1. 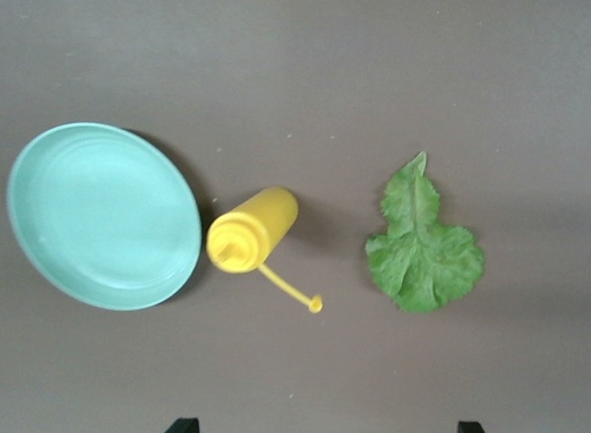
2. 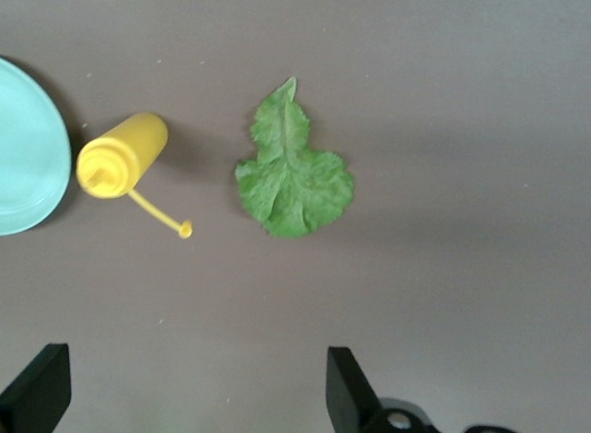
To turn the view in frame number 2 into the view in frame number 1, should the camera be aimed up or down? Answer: up
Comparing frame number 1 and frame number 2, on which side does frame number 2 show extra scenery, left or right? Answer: right
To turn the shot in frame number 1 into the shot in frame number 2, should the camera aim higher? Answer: no
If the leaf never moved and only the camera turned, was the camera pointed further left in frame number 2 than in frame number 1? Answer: no
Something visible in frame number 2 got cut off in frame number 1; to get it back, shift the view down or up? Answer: down
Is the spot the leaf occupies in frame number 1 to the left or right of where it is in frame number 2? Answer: right
